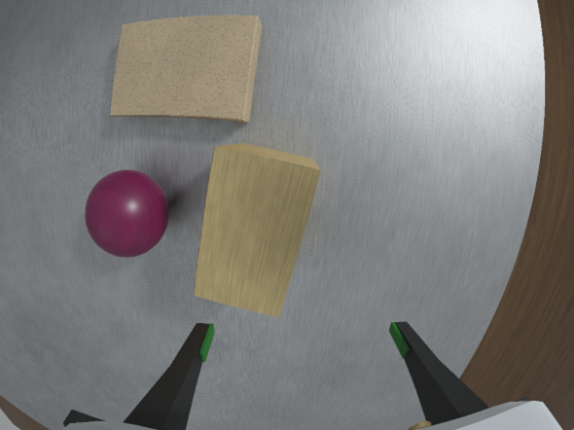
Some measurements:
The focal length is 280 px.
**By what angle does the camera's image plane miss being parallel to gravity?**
Roughly 74°.

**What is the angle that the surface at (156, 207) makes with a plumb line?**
Roughly 13°.

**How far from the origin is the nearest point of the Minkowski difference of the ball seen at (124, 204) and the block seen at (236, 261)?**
Roughly 3.2 centimeters.

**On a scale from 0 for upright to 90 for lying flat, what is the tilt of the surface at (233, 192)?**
Roughly 90°.

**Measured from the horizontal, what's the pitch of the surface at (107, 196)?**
Roughly 37°.

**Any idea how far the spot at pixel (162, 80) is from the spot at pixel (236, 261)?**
Roughly 11.2 centimeters.

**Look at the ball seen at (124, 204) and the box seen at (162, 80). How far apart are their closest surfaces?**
Roughly 3.3 centimeters.

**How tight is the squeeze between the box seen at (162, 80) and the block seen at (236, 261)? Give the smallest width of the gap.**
Roughly 1.3 centimeters.

